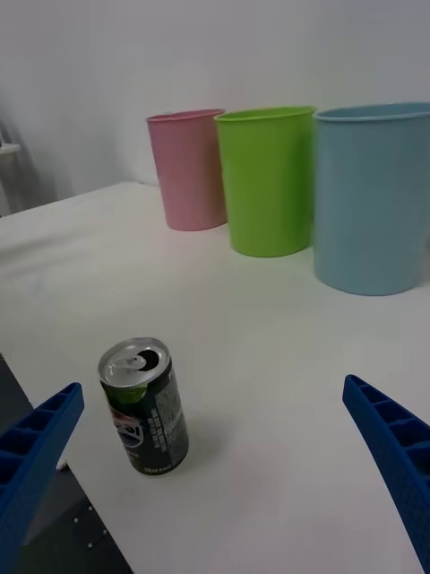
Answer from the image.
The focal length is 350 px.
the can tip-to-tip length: 11.2 centimetres
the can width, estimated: 5.2 centimetres
